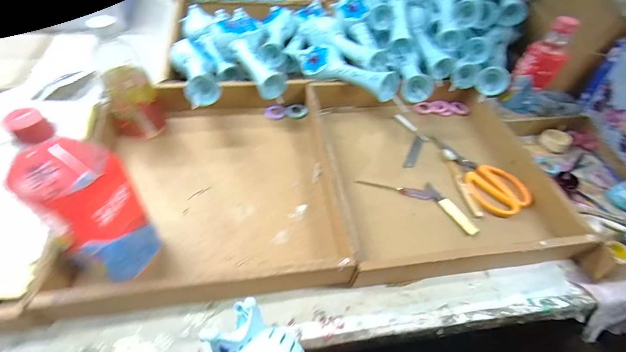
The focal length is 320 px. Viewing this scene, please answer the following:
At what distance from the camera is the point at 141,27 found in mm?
780

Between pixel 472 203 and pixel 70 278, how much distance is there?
1.823ft

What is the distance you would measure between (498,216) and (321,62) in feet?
1.350

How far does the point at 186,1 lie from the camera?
0.764 metres

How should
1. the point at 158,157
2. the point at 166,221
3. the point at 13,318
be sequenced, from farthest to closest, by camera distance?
the point at 158,157, the point at 166,221, the point at 13,318

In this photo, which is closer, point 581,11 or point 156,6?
point 581,11

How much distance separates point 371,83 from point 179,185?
0.352m

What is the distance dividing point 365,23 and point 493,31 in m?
0.278

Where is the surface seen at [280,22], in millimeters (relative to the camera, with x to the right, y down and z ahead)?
(-73, -340, 717)

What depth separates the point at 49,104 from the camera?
19.78 inches

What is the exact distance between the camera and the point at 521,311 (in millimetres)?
415

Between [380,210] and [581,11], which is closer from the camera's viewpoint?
[380,210]

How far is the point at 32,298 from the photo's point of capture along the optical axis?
325mm

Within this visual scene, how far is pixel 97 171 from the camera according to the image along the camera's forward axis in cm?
29.7

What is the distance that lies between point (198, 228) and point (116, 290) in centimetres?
13.1

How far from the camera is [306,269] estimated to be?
36.9cm

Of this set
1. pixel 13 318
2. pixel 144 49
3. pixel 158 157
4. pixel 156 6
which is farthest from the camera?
pixel 156 6

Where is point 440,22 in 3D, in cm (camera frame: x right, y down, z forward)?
(26.1, -31.3, 65.8)

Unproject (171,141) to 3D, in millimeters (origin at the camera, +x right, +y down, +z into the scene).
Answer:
(-245, -61, 561)

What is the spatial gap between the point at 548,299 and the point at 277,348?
378 millimetres

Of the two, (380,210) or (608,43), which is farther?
(608,43)

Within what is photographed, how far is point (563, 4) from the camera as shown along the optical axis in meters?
0.610

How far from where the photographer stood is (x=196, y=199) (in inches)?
18.79
